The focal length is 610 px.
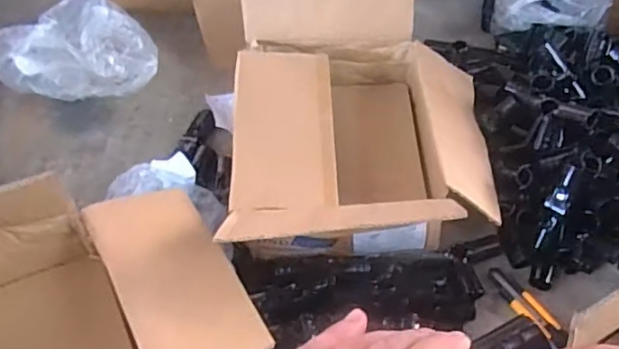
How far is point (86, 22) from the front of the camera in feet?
3.47

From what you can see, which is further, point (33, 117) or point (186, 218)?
point (33, 117)

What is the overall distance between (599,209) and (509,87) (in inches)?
10.43

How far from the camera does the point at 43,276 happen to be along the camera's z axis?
31.66 inches

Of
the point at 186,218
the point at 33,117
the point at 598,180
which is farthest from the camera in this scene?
the point at 33,117

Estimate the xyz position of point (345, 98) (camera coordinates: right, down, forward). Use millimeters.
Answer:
(63, -125, 1008)

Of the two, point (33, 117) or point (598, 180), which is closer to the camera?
point (598, 180)

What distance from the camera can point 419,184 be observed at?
2.973ft

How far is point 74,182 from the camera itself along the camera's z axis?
984mm

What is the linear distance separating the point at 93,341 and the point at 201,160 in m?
0.31

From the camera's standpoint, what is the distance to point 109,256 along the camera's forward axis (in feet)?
2.35

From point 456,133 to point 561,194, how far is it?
171mm

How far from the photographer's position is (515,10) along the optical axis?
1.06 meters

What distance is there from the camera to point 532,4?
42.25 inches

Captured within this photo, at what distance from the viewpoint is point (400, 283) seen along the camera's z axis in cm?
79.7

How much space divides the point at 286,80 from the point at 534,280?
1.520 feet

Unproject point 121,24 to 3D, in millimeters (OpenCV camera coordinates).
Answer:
(-305, -247, 1038)

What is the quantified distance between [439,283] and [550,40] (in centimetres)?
48.8

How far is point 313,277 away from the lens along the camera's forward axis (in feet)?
2.59

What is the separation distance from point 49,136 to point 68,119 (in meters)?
0.04

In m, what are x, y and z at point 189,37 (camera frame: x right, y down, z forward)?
(-0.218, -0.255, 1.161)

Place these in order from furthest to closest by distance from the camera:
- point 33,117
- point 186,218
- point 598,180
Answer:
point 33,117, point 598,180, point 186,218
